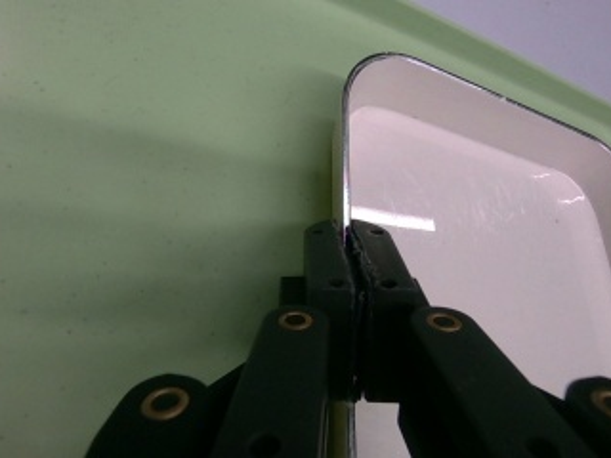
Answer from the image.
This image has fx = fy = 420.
Input: What distance is the spot at column 88, row 31 from the camera at? Measure in cm. Number only.
Output: 11.6
Input: What distance is the spot at column 319, row 296 from the camera at? Measure in cm. Number only.
Output: 7.3
Input: What distance is the spot at column 159, row 281 from the camera at? Measure in cm. Number only.
Output: 9.9
Input: What distance is the spot at column 562, row 369 from the camera at? Measure in cm. Number only.
Output: 14.3
Input: What distance is the spot at column 235, row 281 from the camera at? Measure in cm. Number only.
Output: 10.9
